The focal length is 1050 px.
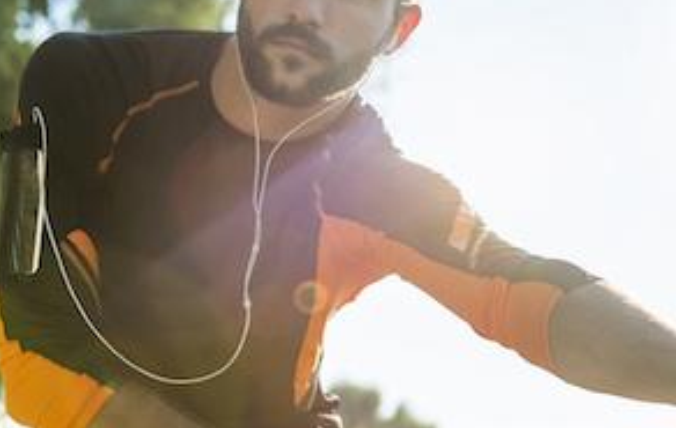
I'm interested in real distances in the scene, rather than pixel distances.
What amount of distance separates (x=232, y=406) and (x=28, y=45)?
53.8 ft

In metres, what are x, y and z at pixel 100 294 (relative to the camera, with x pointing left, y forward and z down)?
(0.61, 2.81, 0.21)

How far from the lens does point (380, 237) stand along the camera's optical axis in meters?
2.85

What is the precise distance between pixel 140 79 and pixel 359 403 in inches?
2158

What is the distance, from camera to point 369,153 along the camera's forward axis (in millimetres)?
3005

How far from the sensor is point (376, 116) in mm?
3133

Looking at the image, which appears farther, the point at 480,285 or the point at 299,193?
the point at 299,193

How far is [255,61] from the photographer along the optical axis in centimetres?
293

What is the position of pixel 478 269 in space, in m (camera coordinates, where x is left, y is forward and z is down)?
(-0.34, 2.52, 0.13)

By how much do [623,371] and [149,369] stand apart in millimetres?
1302

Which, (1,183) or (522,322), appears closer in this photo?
(522,322)

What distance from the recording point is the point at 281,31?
2.86 m

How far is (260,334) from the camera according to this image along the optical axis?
2841 mm

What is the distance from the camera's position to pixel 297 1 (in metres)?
2.84

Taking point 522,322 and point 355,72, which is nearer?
point 522,322

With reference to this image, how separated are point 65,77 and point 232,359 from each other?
0.89m

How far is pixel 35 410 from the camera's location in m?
2.42

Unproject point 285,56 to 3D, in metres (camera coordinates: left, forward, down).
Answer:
(0.14, 2.87, -0.42)

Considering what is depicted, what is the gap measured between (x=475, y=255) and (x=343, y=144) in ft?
2.14

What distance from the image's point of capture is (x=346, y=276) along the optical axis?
3022 millimetres

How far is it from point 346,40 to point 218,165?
1.64 ft
